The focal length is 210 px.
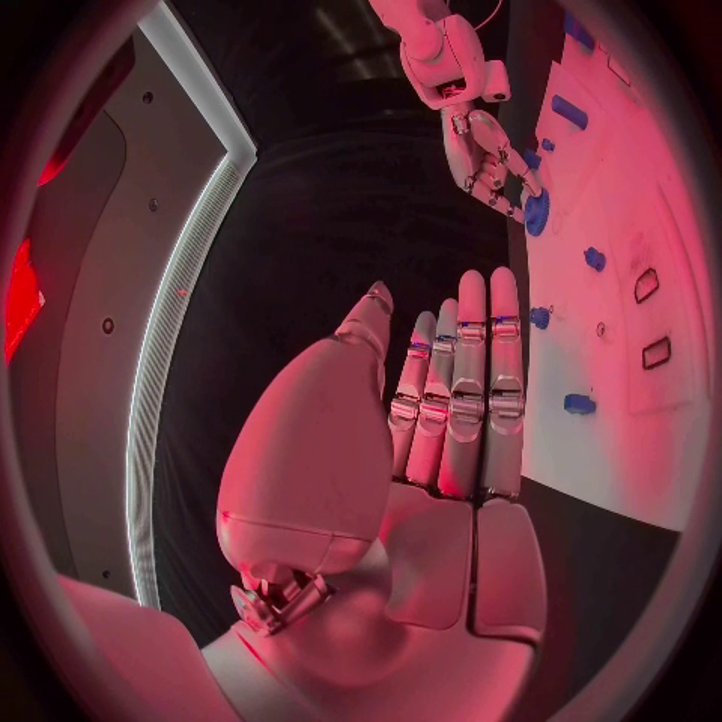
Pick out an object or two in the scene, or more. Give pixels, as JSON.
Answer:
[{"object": "board", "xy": [662, 436]}]

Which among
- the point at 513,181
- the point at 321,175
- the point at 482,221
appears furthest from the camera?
the point at 321,175

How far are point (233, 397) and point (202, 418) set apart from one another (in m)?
0.238

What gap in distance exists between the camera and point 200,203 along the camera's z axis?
93.3 cm

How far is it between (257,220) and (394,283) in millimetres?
839

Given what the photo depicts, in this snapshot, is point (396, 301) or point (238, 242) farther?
point (238, 242)

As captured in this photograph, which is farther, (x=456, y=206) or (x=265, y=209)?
(x=265, y=209)

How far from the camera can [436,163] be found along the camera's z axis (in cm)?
69.2

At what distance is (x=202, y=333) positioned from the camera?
0.864 metres

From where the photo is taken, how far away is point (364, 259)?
68.3cm

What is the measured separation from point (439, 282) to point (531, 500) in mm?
546

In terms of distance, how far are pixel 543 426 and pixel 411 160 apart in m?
0.947

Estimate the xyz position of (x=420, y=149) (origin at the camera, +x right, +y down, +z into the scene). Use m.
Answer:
(0.252, -0.776, 0.729)

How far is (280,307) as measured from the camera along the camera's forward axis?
73.7 centimetres

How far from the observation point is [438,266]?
0.612 m

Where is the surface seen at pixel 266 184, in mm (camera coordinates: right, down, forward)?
(-601, -869, 993)

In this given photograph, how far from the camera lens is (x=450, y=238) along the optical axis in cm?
61.9

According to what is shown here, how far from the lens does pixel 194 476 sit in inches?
27.37
